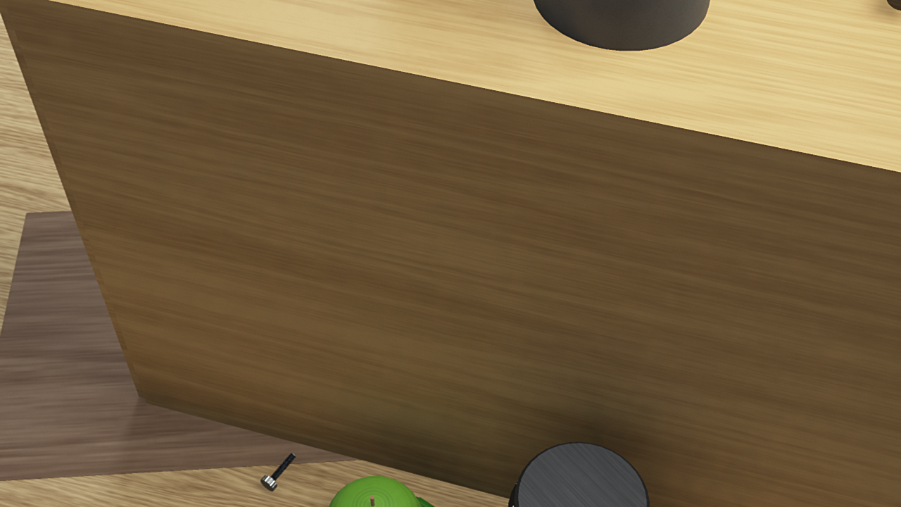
camera to pixel 512,476 distance pls
(Unit: m) Reply in plain English.
=> Pixel 512,476 is at a depth of 0.806 m.
Tell me the distance between the camera and the bolt at 272,480. (Unit: m) Reply in plain English.
=> The depth of the bolt at 272,480 is 0.828 m.
Need depth of pixel 339,386 from the camera. (Unit: m) Reply in plain English.
=> From where the picture was taken, pixel 339,386 is about 0.783 m away.
What depth does the camera see pixel 511,466 at, in m? Reply in plain English.
=> Seen from the camera, pixel 511,466 lies at a depth of 0.797 m.
dist the bolt at 272,480 to pixel 511,466, in m? Reply in plain English.
=> The distance of the bolt at 272,480 from pixel 511,466 is about 0.169 m.
